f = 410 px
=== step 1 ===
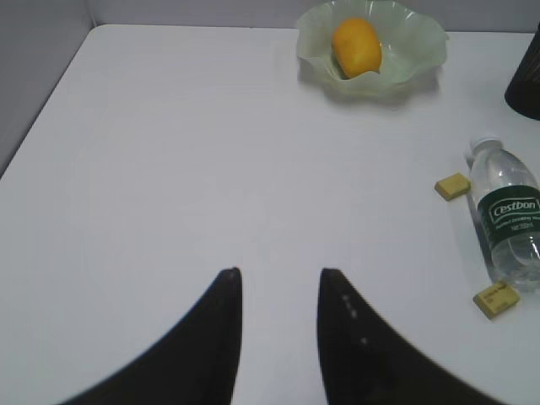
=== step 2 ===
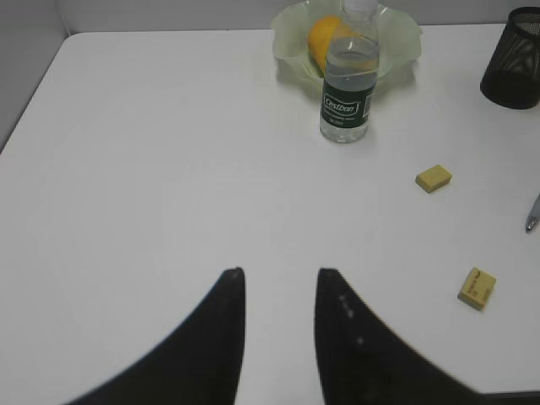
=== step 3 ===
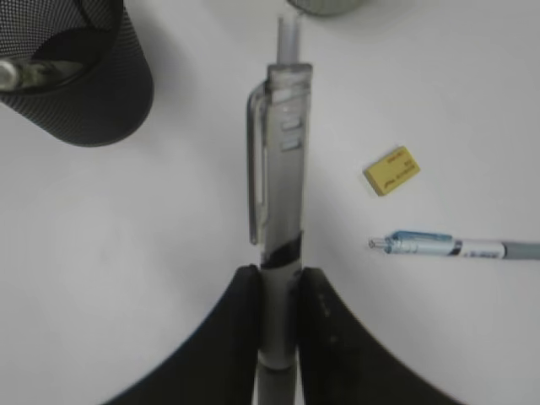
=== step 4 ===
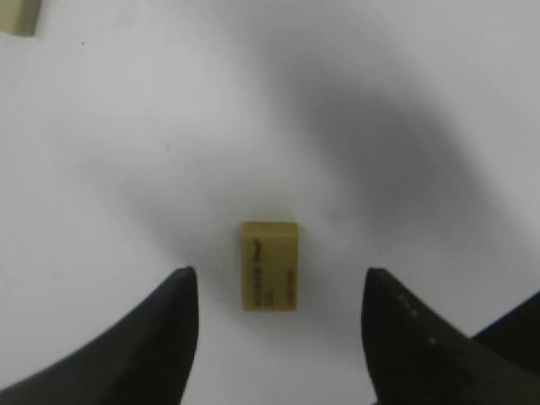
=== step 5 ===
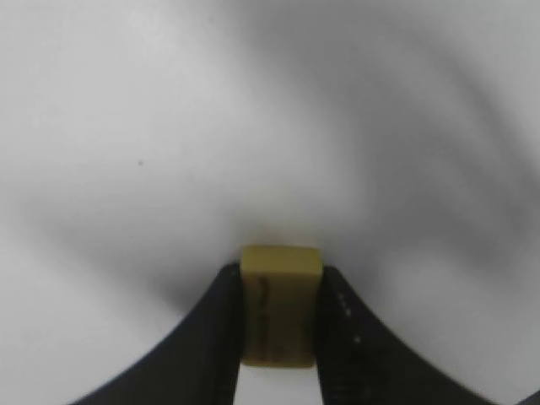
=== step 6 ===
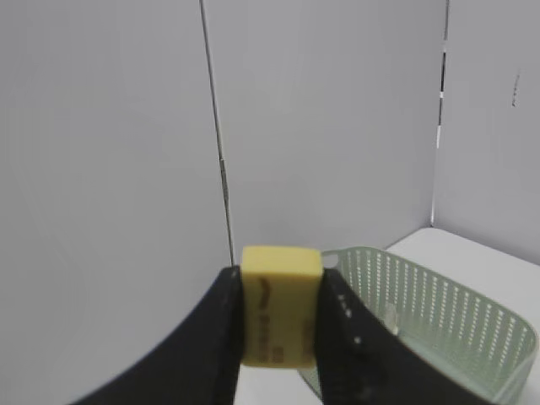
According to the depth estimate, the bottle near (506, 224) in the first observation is 0.372 m from the camera.
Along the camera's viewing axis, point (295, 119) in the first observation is 0.532 m out.
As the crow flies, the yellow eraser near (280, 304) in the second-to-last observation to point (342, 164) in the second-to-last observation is 0.040 m.
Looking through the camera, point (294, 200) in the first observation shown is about 0.444 m away.
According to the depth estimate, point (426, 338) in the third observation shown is 0.274 m from the camera.
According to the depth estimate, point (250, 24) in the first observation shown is 0.679 m from the camera.
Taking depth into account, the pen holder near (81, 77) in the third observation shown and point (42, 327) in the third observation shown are 0.152 m apart.
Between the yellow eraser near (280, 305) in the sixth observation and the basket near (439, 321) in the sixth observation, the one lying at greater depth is the basket.
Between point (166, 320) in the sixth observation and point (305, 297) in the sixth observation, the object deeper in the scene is point (166, 320) in the sixth observation.
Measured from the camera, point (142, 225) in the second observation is 0.425 m away.
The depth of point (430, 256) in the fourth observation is 0.162 m.
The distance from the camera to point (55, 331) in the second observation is 0.353 m.
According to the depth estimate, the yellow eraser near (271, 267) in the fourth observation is 0.150 m from the camera.
